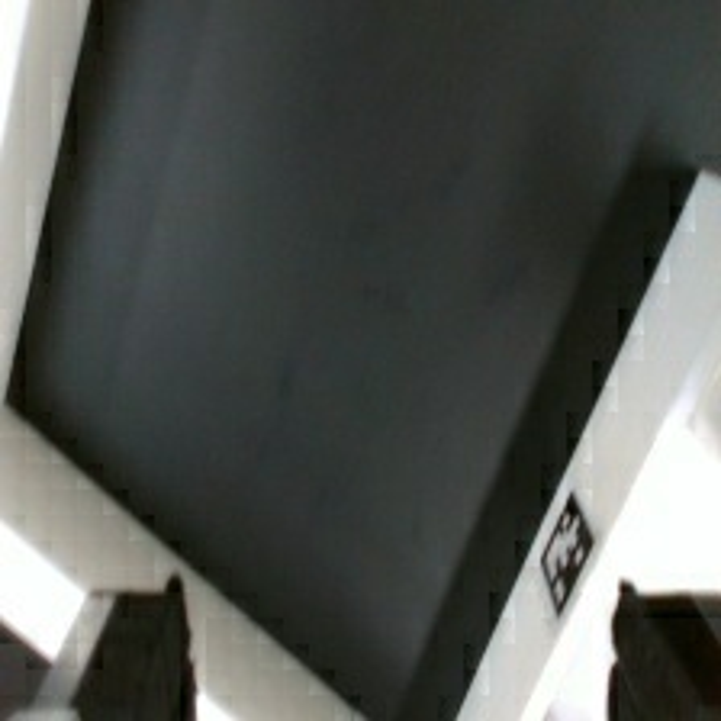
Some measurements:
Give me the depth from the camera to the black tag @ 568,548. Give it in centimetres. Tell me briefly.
Maybe 17.6 centimeters.
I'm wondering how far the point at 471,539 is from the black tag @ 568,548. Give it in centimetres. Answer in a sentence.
The distance is about 3.5 centimeters.
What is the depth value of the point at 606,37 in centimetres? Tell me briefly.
16.1 centimeters, roughly.
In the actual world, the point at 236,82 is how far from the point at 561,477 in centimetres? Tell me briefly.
About 13.9 centimeters, straight-line.
